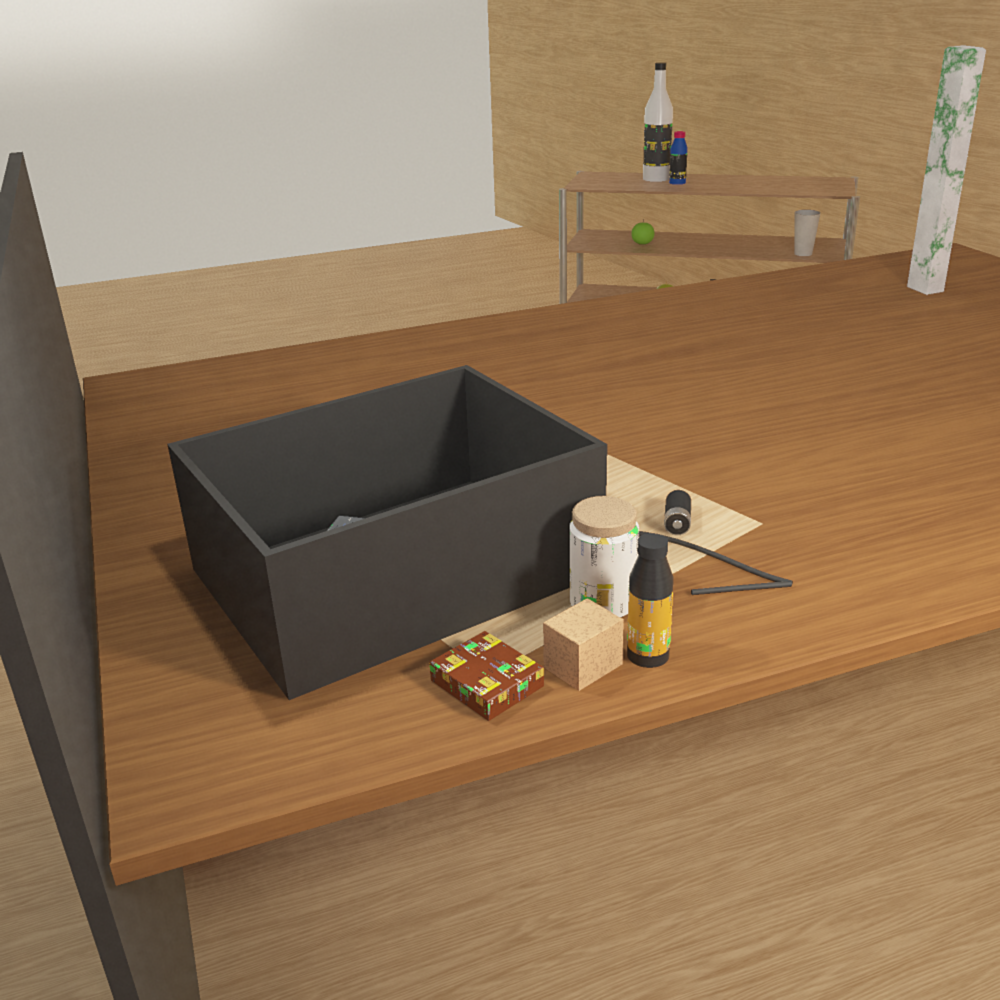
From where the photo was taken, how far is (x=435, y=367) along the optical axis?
6.011ft

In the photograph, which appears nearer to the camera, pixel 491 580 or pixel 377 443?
pixel 491 580

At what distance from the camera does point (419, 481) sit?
1.393 meters

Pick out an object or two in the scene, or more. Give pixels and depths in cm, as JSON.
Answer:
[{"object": "bottle", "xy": [650, 603], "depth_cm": 103.5}]

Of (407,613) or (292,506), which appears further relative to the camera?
(292,506)

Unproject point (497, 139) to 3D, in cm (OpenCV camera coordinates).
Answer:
(-1.4, -202.3, 584.5)

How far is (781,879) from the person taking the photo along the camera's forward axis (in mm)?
1821

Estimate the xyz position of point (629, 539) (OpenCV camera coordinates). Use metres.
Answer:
(0.137, 0.042, 1.101)

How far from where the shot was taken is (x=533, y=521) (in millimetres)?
1133

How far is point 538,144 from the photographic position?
548.5 centimetres

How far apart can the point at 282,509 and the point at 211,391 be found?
0.560 metres

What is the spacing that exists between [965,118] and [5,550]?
186.4cm

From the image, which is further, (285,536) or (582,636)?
(285,536)

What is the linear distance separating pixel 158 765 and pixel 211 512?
0.267 meters

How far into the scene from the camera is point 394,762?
96.4cm

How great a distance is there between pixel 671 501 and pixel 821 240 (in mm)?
1890

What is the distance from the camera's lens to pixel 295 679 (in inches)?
40.96

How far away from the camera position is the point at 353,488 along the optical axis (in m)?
1.340
